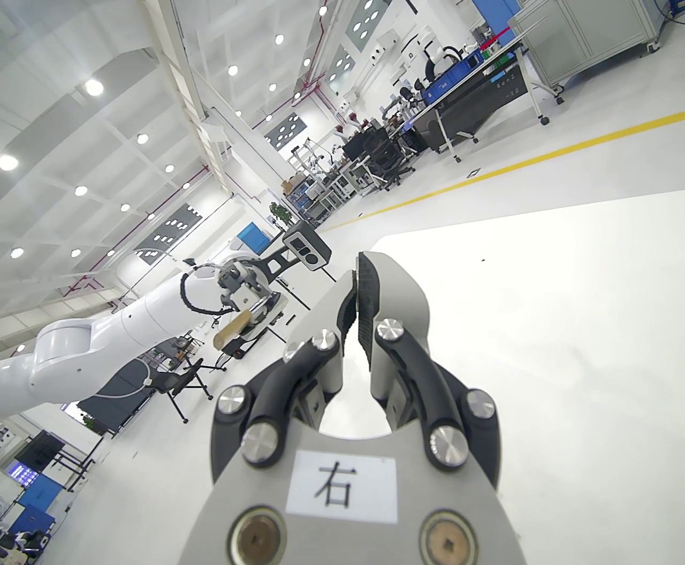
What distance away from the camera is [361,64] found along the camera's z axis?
228.57 inches

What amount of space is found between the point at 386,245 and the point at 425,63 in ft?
13.68

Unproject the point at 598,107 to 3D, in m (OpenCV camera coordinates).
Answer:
(1.862, -1.170, 1.730)

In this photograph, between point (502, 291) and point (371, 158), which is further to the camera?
point (371, 158)

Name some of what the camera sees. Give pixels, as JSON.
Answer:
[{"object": "wooden handle", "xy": [233, 327]}]

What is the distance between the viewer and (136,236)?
5651 mm

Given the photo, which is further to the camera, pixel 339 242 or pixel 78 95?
pixel 339 242

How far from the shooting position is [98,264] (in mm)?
5388

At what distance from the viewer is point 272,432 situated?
0.200 ft

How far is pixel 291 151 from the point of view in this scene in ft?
19.68

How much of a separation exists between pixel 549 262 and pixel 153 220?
7.31m

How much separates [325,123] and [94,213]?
17.483ft

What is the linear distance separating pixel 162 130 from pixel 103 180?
1297 mm

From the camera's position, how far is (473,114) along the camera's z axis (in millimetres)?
2717

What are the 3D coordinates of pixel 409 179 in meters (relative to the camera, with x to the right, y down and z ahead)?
(1.105, -1.497, 4.374)

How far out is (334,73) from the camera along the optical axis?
6226 millimetres

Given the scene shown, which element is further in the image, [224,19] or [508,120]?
[224,19]

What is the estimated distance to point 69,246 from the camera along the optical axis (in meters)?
4.28
